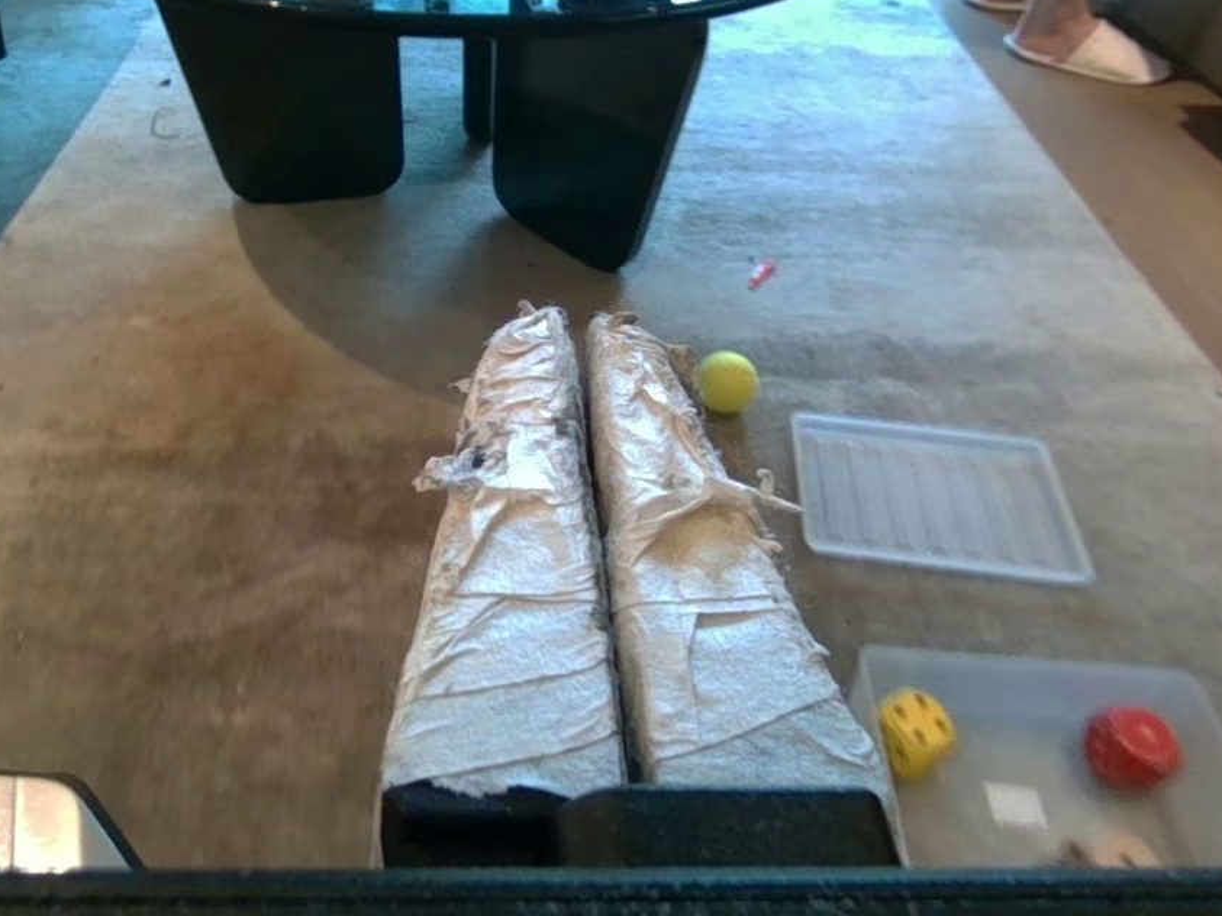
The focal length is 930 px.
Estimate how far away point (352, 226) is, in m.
1.283
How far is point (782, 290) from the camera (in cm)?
119.9
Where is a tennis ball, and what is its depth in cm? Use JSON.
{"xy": [726, 383], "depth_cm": 101.5}
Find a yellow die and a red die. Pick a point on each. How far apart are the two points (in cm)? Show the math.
Yellow die: at (916, 731), depth ≈ 72.9 cm
Red die: at (1132, 748), depth ≈ 74.3 cm
Offset in the image plane ≈ 18.5 cm
Depth offset = 74.3 - 72.9 = 1.4 cm
Straight-line distance = √(offset in the image plane² + depth offset²) = √(18.5² + 1.4²) = 18.6 cm
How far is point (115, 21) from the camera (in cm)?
173.3
